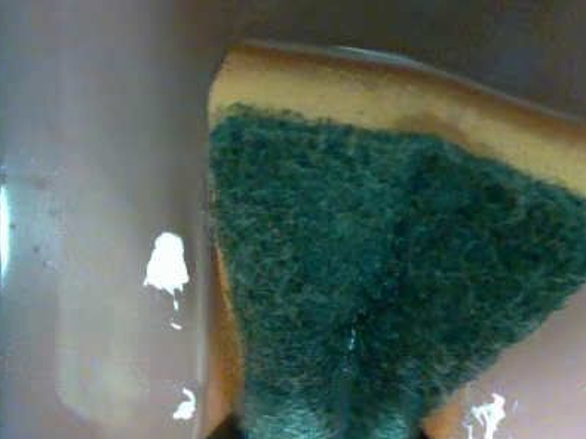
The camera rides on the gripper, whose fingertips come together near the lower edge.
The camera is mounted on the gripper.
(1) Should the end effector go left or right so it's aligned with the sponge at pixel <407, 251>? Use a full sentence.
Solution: In the photo, the sponge at pixel <407, 251> is found to the right of the gripper.
